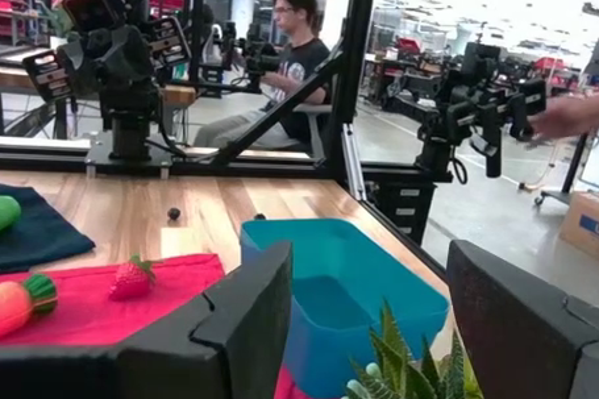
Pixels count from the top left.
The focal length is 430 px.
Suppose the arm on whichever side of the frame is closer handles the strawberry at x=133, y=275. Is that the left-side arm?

Yes

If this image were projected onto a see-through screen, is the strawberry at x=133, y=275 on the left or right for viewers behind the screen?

Right

